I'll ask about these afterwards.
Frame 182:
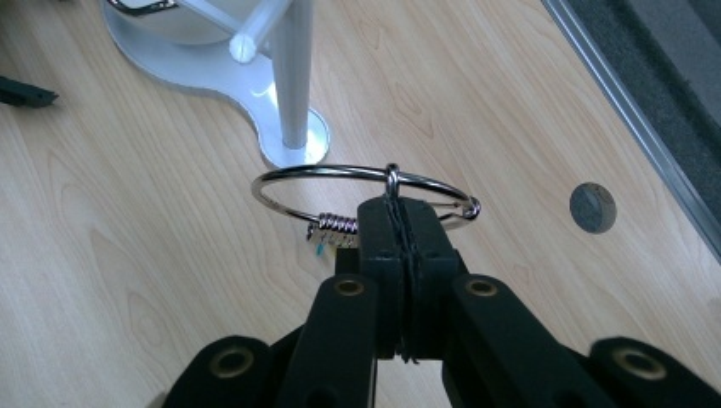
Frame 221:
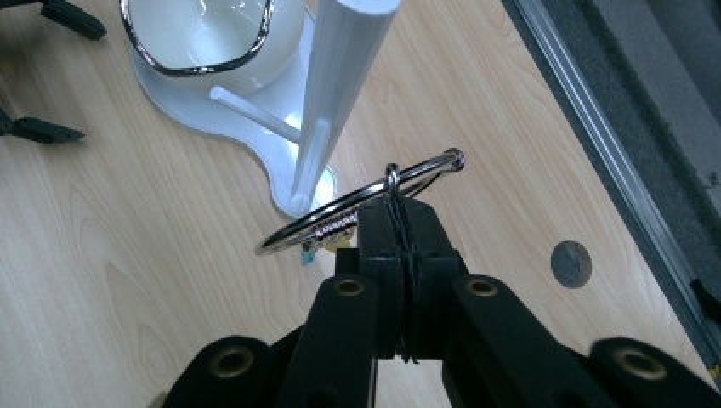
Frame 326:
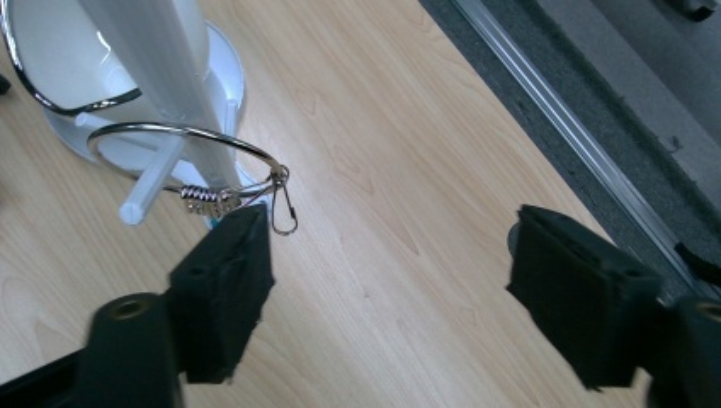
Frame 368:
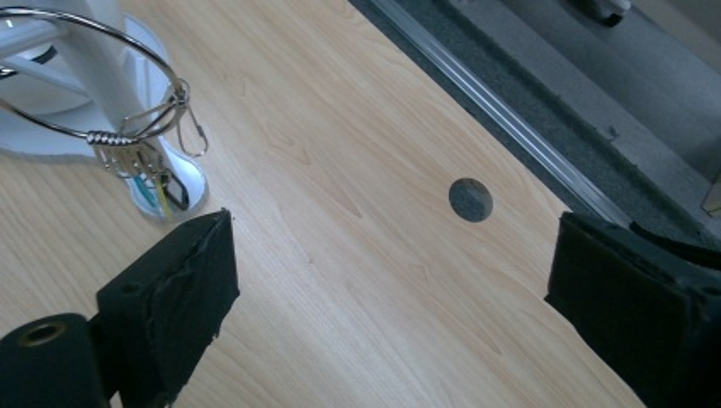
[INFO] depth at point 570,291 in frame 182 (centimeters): 33.0
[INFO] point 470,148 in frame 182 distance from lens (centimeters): 33.8
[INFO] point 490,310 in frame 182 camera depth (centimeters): 6.7
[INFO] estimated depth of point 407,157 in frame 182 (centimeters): 32.7
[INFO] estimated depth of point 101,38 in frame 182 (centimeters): 30.8
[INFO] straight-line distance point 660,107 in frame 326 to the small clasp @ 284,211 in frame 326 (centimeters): 145.7
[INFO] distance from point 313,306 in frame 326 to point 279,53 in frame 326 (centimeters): 25.0
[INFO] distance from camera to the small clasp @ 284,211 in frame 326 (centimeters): 33.3
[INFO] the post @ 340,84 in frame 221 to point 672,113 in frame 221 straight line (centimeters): 151.8
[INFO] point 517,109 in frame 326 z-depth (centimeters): 112.5
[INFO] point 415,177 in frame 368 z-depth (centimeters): 37.6
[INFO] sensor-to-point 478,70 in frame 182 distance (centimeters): 35.3
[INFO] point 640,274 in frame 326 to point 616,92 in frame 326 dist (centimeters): 146.1
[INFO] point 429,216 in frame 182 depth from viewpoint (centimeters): 10.6
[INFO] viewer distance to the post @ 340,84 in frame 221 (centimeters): 11.7
